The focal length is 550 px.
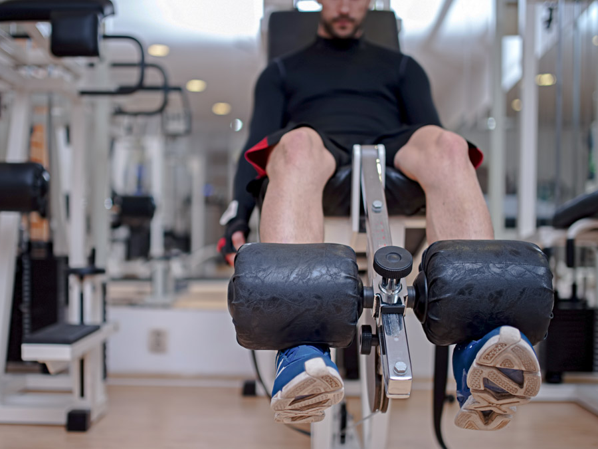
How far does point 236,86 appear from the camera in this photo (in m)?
4.47

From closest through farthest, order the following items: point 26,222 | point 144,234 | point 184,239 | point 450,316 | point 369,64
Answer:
point 450,316 < point 369,64 < point 26,222 < point 144,234 < point 184,239

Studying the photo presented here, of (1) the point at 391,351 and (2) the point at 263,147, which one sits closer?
(1) the point at 391,351

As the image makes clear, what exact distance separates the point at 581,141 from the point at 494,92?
147 cm

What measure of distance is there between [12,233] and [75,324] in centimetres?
33

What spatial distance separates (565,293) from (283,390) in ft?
11.2

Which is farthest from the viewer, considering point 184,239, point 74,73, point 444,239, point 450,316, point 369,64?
point 184,239

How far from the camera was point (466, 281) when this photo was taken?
2.25 feet

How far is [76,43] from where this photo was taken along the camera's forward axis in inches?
53.2

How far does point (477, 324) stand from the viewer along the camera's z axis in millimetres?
694

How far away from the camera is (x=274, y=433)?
148cm

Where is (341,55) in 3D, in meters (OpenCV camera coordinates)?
(0.11, -0.43, 1.40)

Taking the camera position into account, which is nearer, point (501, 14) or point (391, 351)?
point (391, 351)

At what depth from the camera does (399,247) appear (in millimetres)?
691

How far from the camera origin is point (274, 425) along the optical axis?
155 centimetres

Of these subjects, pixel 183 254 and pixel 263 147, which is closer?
pixel 263 147

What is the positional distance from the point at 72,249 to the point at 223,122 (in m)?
2.99

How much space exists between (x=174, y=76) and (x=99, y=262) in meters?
2.58

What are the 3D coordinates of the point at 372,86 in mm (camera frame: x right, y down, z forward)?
(180, -338, 1360)

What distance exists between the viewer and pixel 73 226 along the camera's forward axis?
1712 millimetres

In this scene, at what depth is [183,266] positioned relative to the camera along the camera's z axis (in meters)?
4.08

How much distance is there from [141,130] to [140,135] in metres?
0.23

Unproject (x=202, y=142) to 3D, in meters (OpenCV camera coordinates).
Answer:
(-0.78, -0.67, 4.39)
